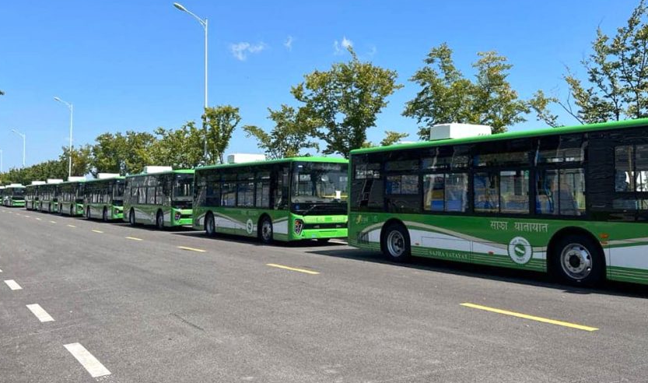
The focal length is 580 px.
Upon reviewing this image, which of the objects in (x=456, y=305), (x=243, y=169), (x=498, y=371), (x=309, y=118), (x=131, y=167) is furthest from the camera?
(x=131, y=167)

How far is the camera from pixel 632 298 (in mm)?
9001

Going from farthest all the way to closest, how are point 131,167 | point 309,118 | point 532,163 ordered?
point 131,167
point 309,118
point 532,163

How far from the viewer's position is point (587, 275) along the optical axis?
10.0 m

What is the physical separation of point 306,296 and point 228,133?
98.1 feet

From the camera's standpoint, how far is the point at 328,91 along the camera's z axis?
86.9 feet

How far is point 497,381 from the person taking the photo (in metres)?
4.81

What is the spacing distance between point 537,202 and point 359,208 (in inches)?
221

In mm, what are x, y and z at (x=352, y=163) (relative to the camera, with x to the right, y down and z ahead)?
(767, -755, 15747)

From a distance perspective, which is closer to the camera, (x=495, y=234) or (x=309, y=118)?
(x=495, y=234)

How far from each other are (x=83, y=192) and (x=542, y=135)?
132ft

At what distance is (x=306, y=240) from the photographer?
2143 cm

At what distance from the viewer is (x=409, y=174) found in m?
13.8

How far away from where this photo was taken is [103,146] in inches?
2521

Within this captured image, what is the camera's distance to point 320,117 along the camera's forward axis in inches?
1048

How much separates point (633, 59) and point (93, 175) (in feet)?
217

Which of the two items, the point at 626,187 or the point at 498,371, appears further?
the point at 626,187

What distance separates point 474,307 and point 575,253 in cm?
323

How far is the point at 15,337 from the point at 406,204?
9.18m

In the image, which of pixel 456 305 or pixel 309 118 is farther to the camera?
pixel 309 118

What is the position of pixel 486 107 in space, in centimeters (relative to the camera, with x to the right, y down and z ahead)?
(758, -393, 2673)

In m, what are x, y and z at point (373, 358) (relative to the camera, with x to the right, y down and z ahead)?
(0.47, 1.60, 5.56)

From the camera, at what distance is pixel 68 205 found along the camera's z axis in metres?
49.4
